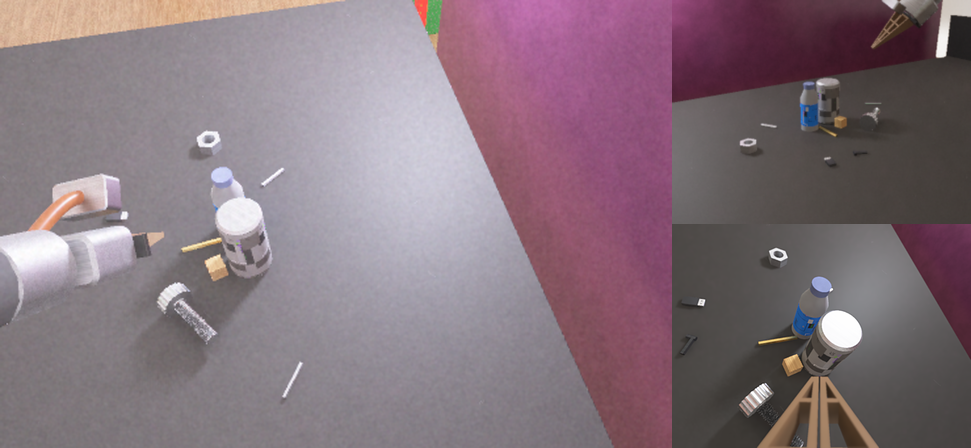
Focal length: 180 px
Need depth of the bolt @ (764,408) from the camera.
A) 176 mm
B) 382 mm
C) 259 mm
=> C) 259 mm
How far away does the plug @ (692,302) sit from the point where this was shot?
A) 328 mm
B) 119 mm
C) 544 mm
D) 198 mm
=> A) 328 mm
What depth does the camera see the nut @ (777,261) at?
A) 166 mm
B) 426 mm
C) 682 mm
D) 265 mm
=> B) 426 mm
